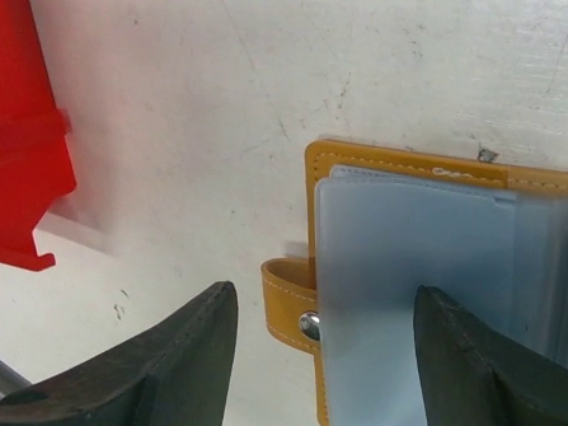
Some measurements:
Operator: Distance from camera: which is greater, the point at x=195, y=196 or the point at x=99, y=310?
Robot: the point at x=99, y=310
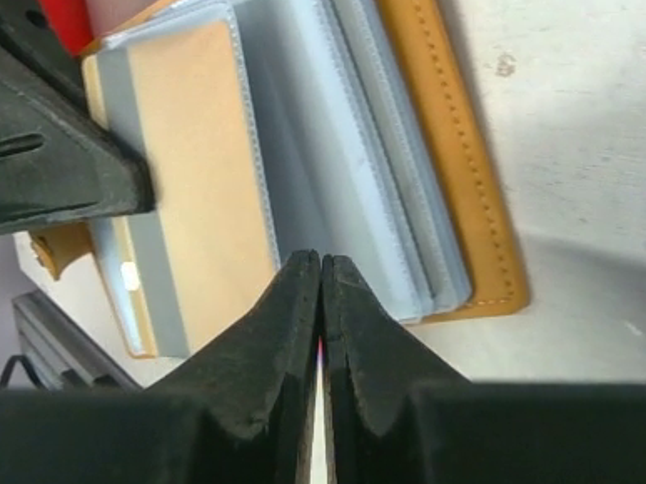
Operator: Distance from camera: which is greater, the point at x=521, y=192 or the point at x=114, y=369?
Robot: the point at x=114, y=369
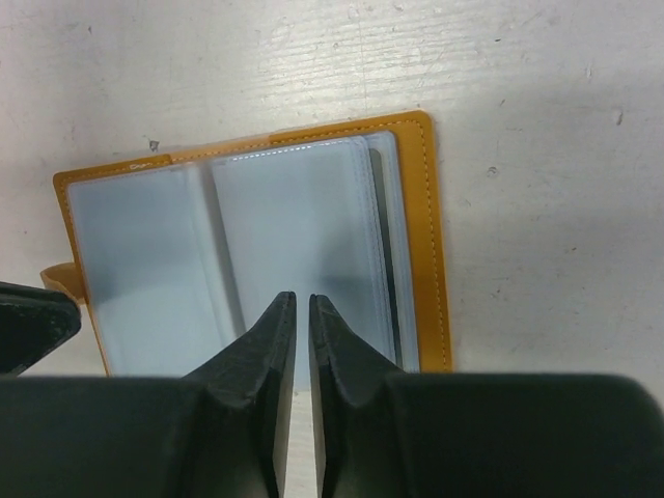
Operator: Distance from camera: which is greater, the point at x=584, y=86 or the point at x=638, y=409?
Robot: the point at x=584, y=86
